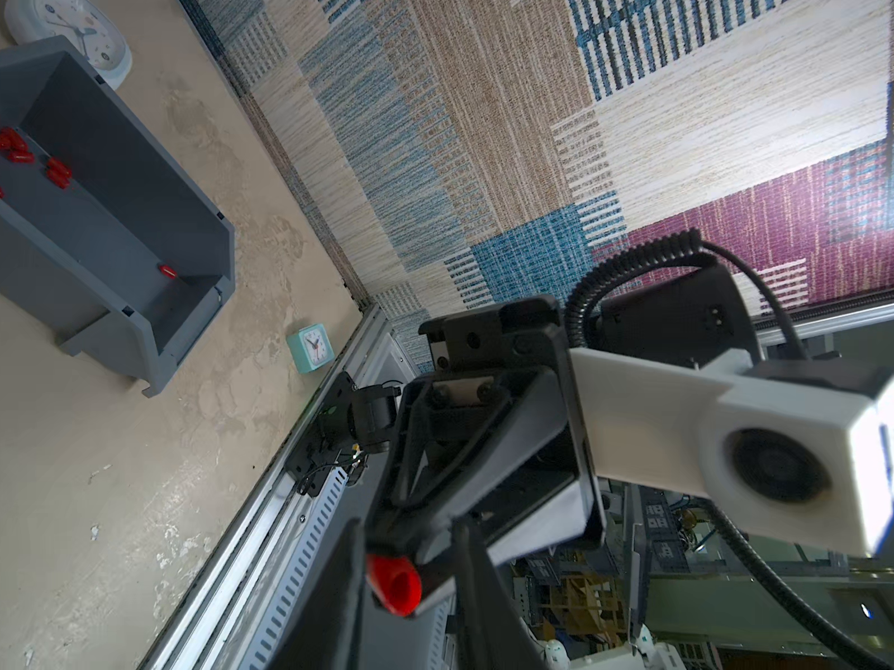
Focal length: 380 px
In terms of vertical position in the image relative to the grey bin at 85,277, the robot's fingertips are further down.
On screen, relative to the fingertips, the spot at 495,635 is lower.
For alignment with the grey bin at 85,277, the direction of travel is left.
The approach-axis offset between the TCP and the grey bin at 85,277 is 20.2 centimeters.
